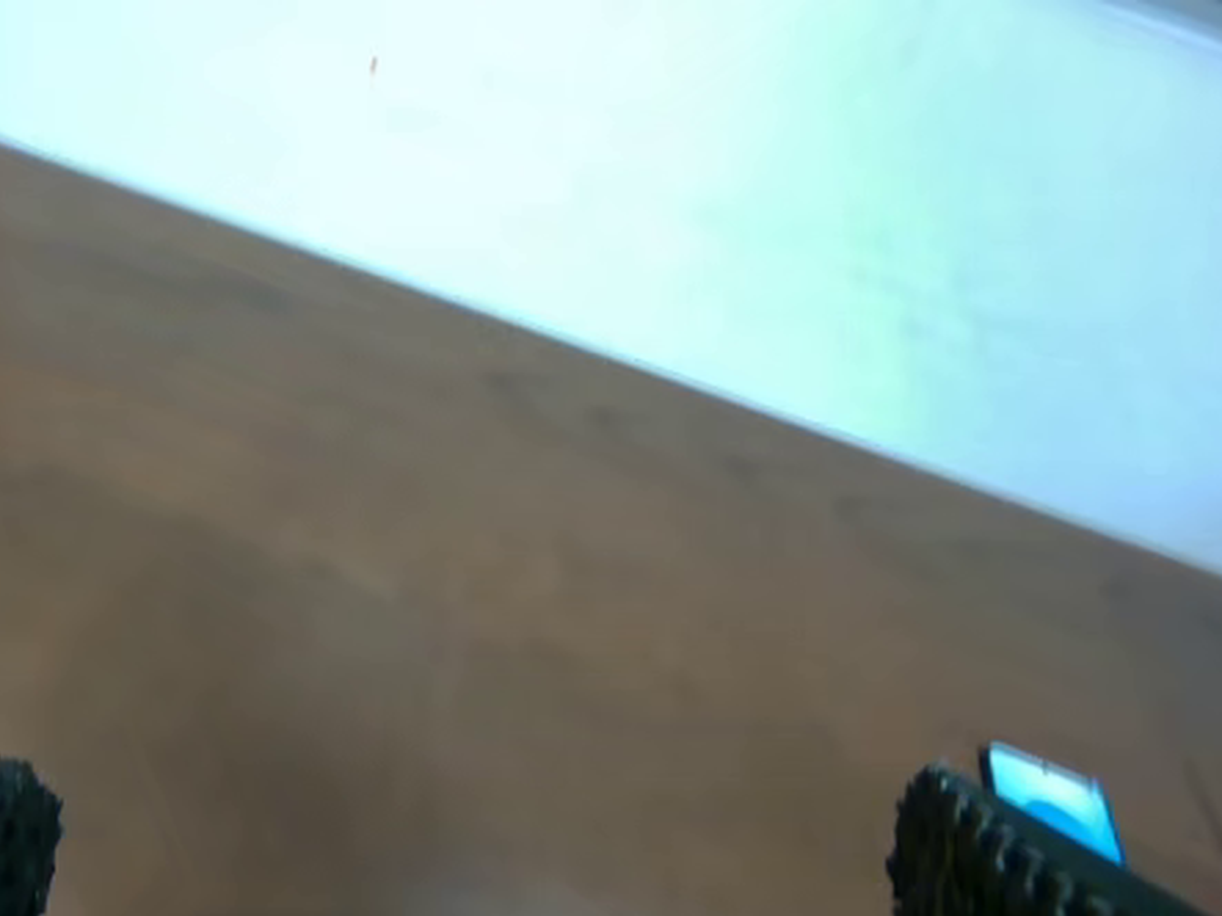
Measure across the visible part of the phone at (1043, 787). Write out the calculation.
Real size ≈ 8.4 cm
Edge pixels: (984, 753), (1115, 828)
Size in the image = √((1115 − 984)² + (828 − 753)²) = 151 px
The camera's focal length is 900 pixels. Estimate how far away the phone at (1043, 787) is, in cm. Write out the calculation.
Distance from the camera = focal length × real size ÷ size in the image = 900 × 8.4 ÷ 151 = 50.1 cm
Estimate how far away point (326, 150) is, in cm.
72.3
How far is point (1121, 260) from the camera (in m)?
0.660
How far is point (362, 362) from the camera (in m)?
0.674
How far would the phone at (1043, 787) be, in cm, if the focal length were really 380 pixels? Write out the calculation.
Distance from the camera = focal length × real size ÷ size in the image = 380 × 8.4 ÷ 151 = 21.1 cm
